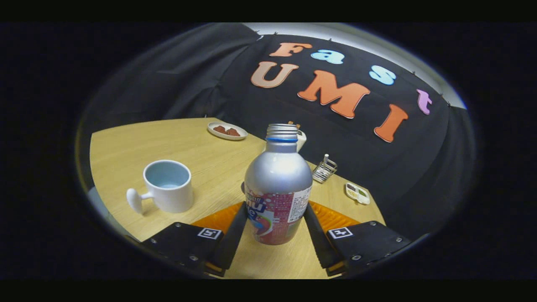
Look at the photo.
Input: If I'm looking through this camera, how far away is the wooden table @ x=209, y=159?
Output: Depth: 39.7 centimetres.
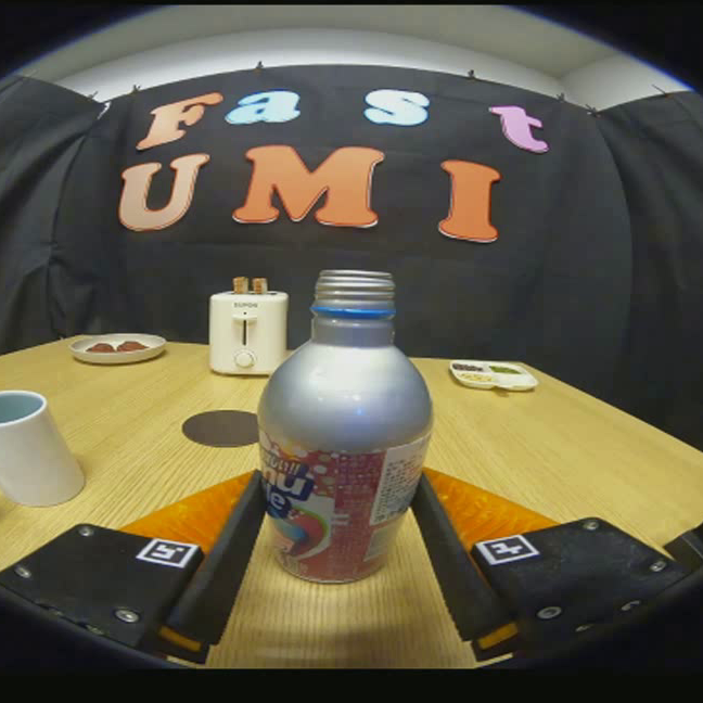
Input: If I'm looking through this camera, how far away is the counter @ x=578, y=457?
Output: Depth: 30.1 centimetres.
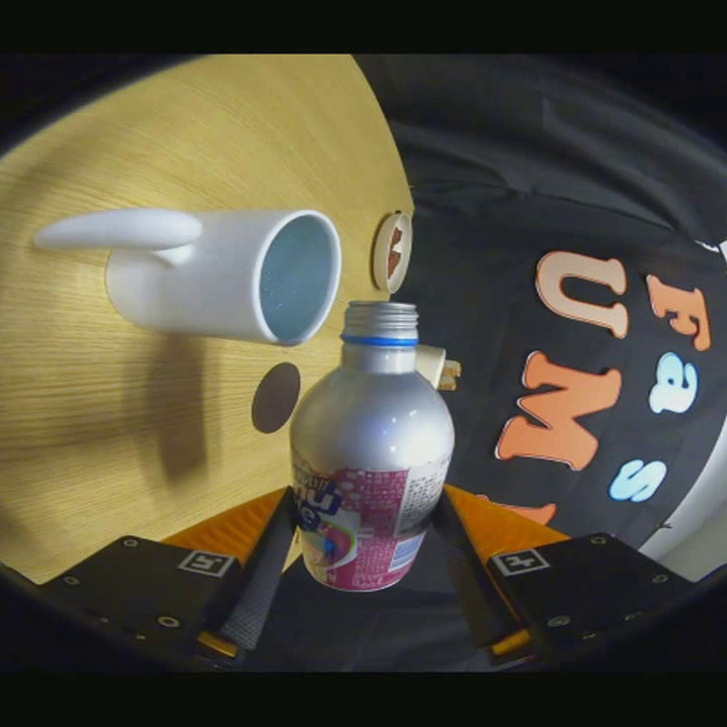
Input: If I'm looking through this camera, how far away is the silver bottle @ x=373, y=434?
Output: Depth: 10.5 centimetres.
